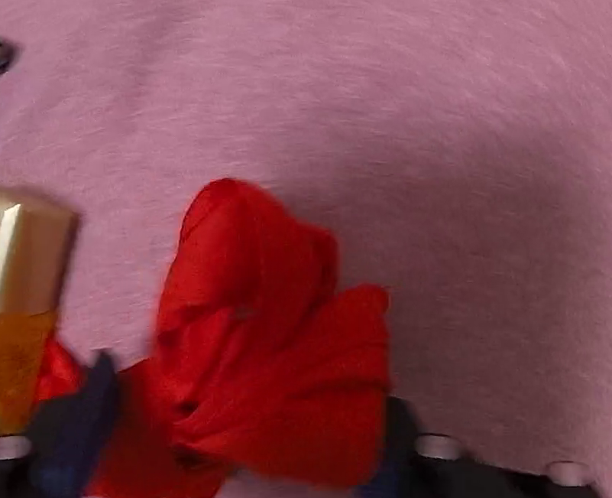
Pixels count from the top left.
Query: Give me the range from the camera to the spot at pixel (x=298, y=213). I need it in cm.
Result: 12.6
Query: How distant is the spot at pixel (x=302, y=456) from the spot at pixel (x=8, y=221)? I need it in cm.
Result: 10.6
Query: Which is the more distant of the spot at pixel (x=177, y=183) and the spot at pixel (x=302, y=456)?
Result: spot at pixel (x=177, y=183)
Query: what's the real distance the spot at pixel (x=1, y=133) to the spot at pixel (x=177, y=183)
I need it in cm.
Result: 7.6
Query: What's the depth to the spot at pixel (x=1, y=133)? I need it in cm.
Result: 14.0
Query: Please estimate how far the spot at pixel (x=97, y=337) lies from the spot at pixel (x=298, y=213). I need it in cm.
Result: 7.6
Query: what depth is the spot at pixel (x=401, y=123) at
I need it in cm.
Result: 12.1
